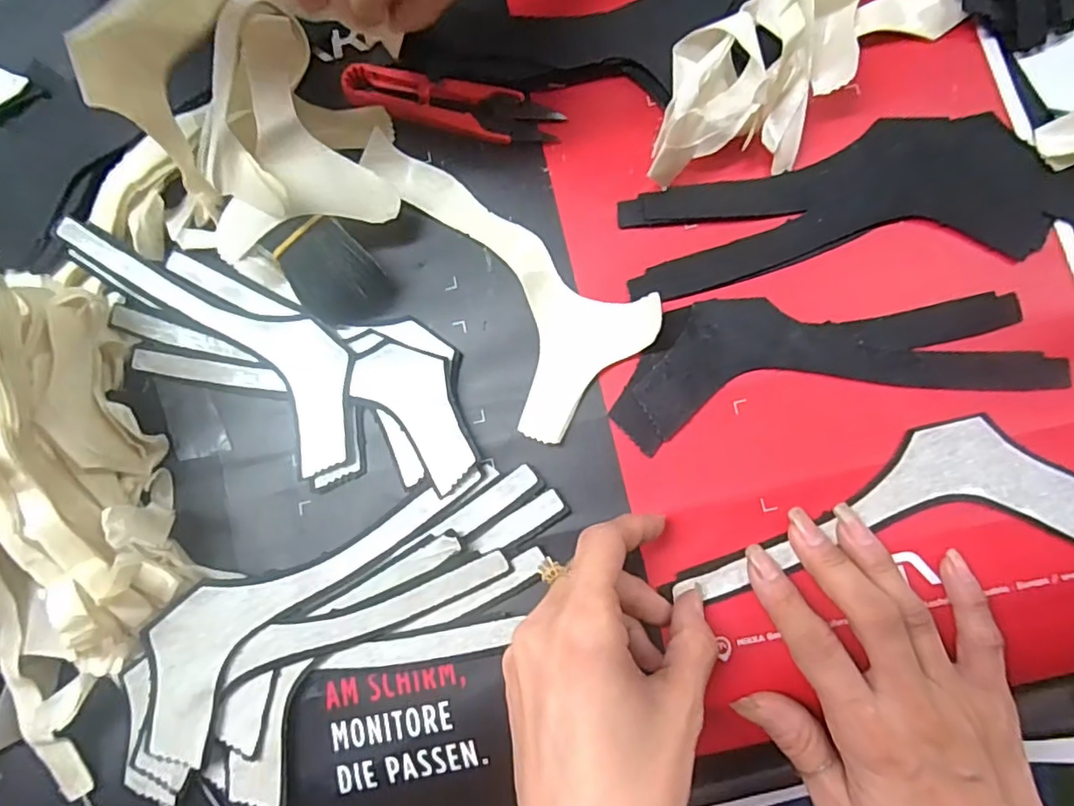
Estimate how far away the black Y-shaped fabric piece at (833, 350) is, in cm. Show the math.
Endpoints: (619, 429), (1061, 358)
Physical size ≈ 20.8 cm
Apparent size = √((1061 − 619)² + (429 − 358)²) = 448 px
Focal length ≈ 600 px
Distance from the camera = focal length × physical size ÷ apparent size = 600 × 20.8 ÷ 448 = 27.9 cm
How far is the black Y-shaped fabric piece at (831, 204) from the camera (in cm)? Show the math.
Endpoints: (619, 224), (1073, 174)
Physical size ≈ 22.2 cm
Apparent size = √((1073 − 619)² + (224 − 174)²) = 457 px
Distance from the camera = focal length × physical size ÷ apparent size = 600 × 22.2 ÷ 457 = 29.1 cm
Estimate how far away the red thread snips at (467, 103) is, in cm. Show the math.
Endpoints: (344, 68), (564, 122)
Physical size ≈ 11.9 cm
Apparent size = √((564 − 344)² + (122 − 68)²) = 227 px
Distance from the camera = focal length × physical size ÷ apparent size = 600 × 11.9 ÷ 227 = 31.5 cm
